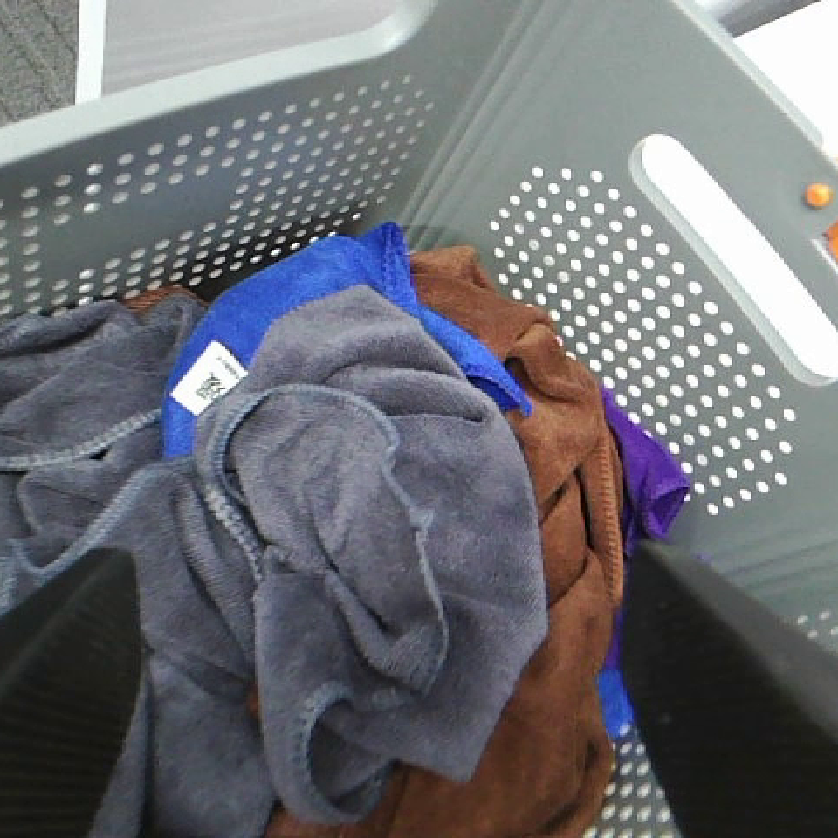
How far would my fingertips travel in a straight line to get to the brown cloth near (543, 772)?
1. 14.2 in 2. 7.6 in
2
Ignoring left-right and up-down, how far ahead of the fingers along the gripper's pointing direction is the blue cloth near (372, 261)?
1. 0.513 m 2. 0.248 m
2
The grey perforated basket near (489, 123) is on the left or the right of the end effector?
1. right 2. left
1
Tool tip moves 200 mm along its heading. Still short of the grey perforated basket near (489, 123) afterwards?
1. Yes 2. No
1
